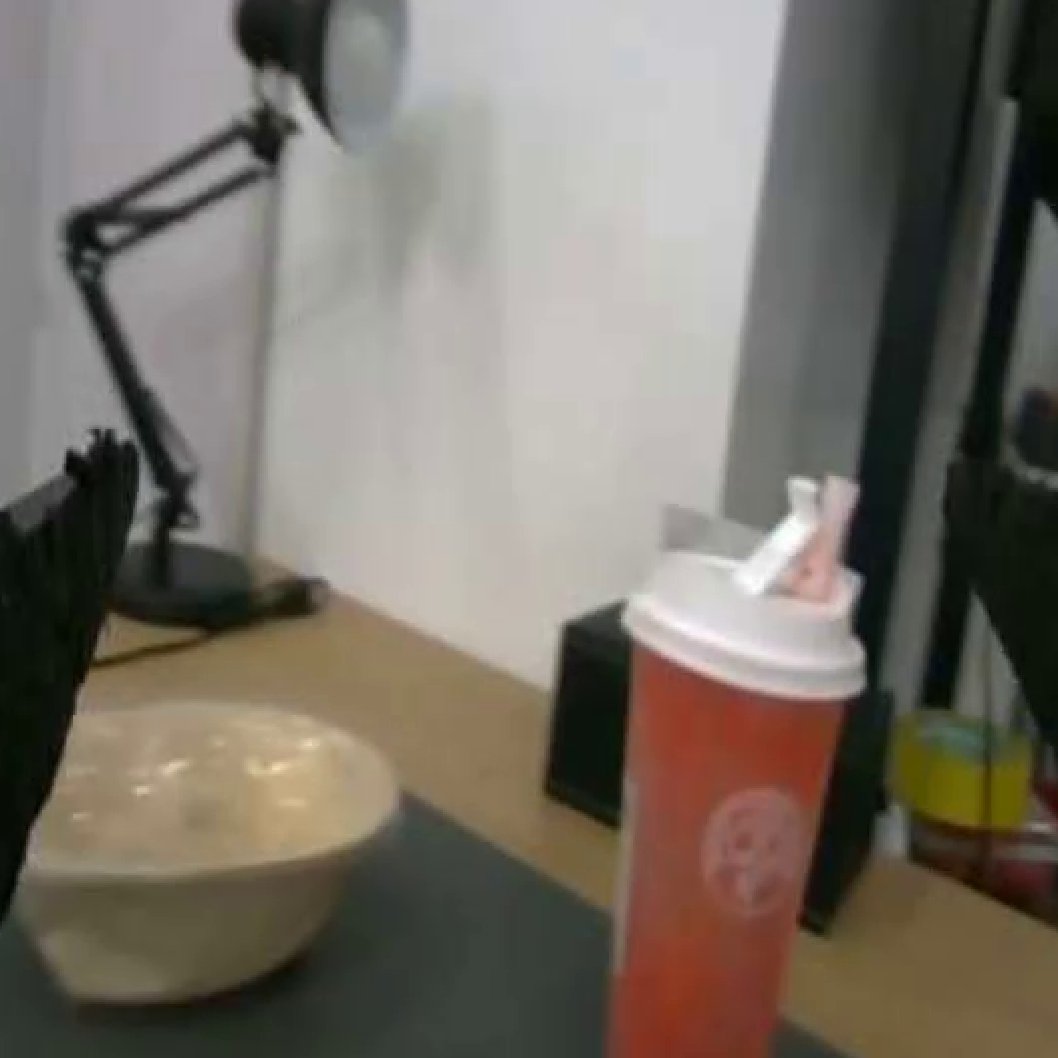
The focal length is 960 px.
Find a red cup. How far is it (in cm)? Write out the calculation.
Pixel: (743, 677)
Endpoints: (623, 827), (813, 837)
Size in the image = √((813 − 623)² + (837 − 827)²) = 190 px
Actual size ≈ 6.8 cm
Distance from the camera = focal length × actual size / size in the image = 960 × 6.8 / 190 = 34.4 cm
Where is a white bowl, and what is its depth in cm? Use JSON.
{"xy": [199, 836], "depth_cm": 50.9}
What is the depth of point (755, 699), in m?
0.330
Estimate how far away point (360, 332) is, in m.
0.984
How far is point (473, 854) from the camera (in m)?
0.599
